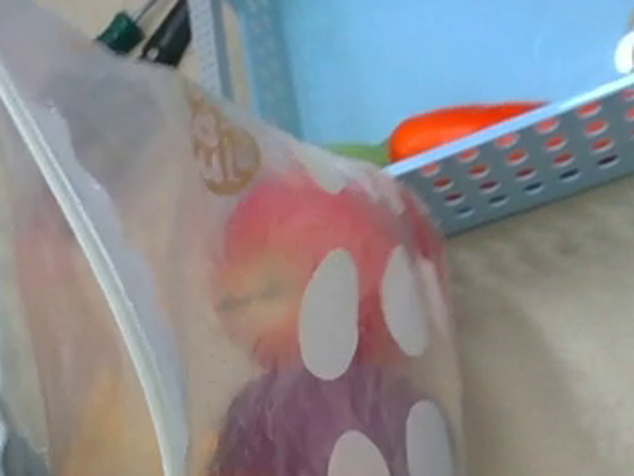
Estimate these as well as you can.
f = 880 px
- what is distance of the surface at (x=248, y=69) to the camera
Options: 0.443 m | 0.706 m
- 0.443 m
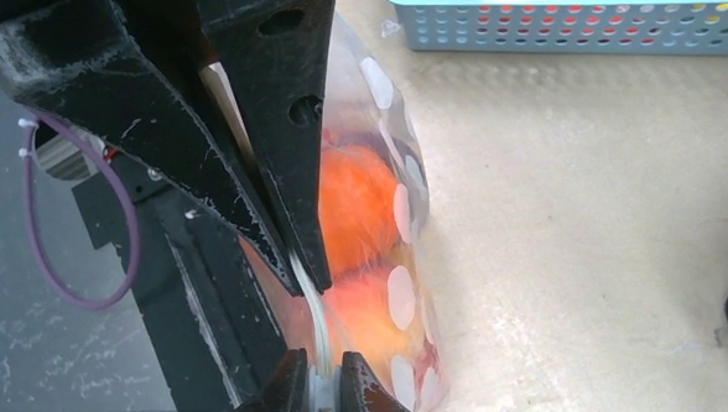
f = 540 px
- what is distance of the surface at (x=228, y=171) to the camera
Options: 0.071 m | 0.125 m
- 0.125 m
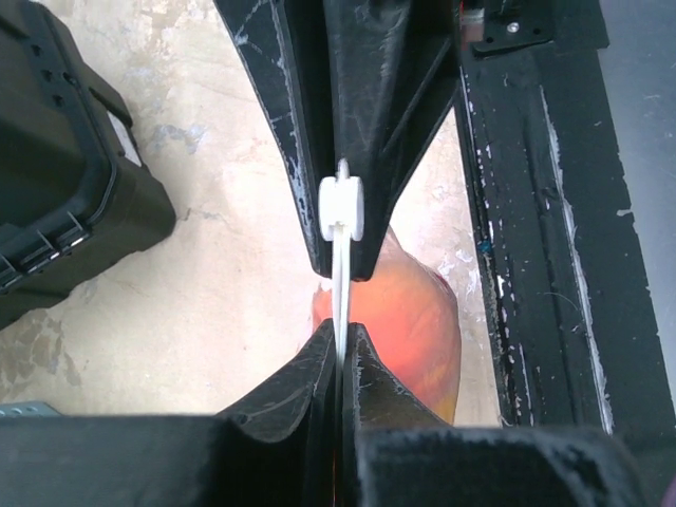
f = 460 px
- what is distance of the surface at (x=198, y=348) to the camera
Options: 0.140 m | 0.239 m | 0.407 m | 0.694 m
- 0.407 m
